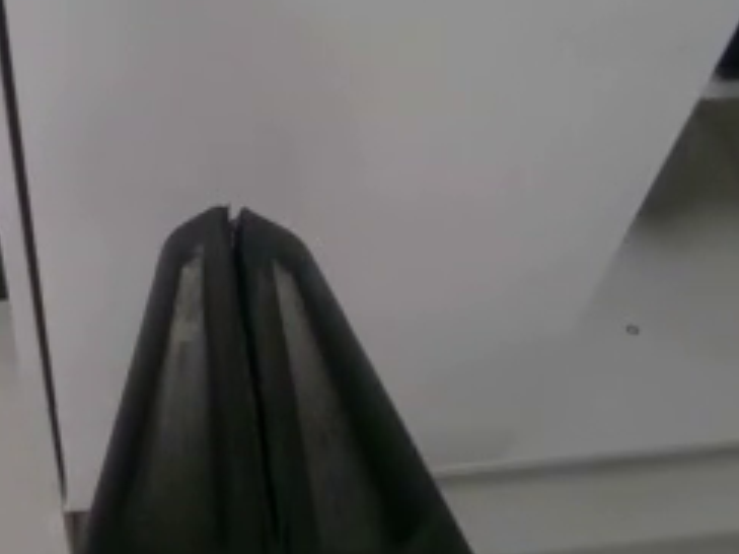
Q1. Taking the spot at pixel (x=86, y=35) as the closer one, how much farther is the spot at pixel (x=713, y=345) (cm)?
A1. 28

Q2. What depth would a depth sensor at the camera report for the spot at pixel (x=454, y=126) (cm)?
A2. 30

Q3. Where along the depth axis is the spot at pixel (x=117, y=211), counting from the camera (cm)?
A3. 29

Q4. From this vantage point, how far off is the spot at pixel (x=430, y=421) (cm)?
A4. 43

